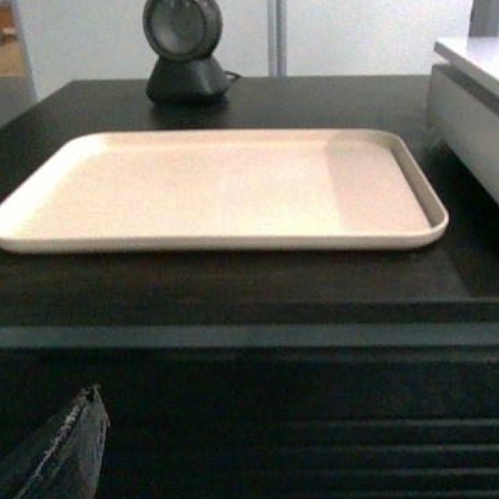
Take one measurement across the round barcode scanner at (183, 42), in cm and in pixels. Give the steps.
Real span ~ 8.1 cm
Endpoints: (150, 44), (218, 41)
Span in pixels = sqrt((218 - 150)**2 + (44 - 41)**2) = 68 px
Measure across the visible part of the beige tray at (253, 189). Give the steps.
Real span ~ 30.8 cm
Endpoints: (14, 192), (431, 188)
Span in pixels = sqrt((431 - 14)**2 + (192 - 188)**2) = 417 px
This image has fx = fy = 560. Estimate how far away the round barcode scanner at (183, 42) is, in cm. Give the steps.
Distance from the camera = focal length * real span / span in pixels = 560 * 8.1 / 68 = 66.7 cm
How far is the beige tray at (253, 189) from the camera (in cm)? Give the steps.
Distance from the camera = focal length * real span / span in pixels = 560 * 30.8 / 417 = 41.4 cm
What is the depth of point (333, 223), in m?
0.39
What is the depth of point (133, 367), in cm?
32.8
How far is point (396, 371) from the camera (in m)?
0.32
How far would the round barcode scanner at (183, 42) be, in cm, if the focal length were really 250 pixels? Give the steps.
Distance from the camera = focal length * real span / span in pixels = 250 * 8.1 / 68 = 29.8 cm
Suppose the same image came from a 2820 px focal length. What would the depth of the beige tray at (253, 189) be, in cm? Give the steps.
Distance from the camera = focal length * real span / span in pixels = 2820 * 30.8 / 417 = 208.3 cm
